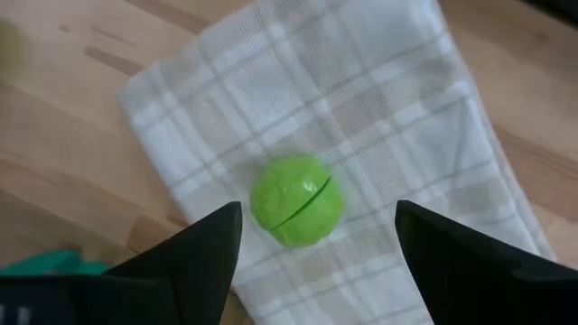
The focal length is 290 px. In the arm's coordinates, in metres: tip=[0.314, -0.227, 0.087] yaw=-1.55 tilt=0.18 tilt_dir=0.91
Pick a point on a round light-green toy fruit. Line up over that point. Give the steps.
Round light-green toy fruit: at (298, 207)
Spot straight below the gripper: (327, 173)
Gap right in the picture ≈ -0.014 m
Gap up in the picture ≈ -0.015 m
Picture right, in the arm's axes = (cos(yaw), sin(yaw)) = (cos(-1.55), sin(-1.55)) = (0.021, -1.000)
Picture up, in the arm's axes = (-sin(yaw), cos(yaw)) = (1.000, 0.021)
Move = gap right × picture right + gap up × picture up = -0.014 × (0.021, -1.000) + (-0.015) × (1.000, 0.021) = (-0.015, 0.014) m
Goal = tip + move = (0.314, -0.227) + (-0.015, 0.014) = (0.299, -0.213) m
Length of the move = √((-0.015)² + 0.014²) = 0.021 m
Lined up before moving (within 0.02 m)? 0.021 ≥ 0.02, so no
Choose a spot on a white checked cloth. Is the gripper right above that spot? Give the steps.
White checked cloth: at (330, 79)
Spot straight below the gripper: (327, 173)
Gap right in the picture ≈ -0.001 m
Gap up in the picture ≈ 0.049 m
Picture right, in the arm's axes = (cos(yaw), sin(yaw)) = (cos(-1.55), sin(-1.55)) = (0.021, -1.000)
Picture up, in the arm's axes = (-sin(yaw), cos(yaw)) = (1.000, 0.021)
Move = gap right × picture right + gap up × picture up = -0.001 × (0.021, -1.000) + 0.049 × (1.000, 0.021) = (0.049, 0.002) m
Goal = tip + move = (0.314, -0.227) + (0.049, 0.002) = (0.363, -0.225) m
Length of the move = √(0.049² + 0.002²) = 0.049 m
Lined up (within 0.02 m)? 0.049 ≥ 0.02, so no
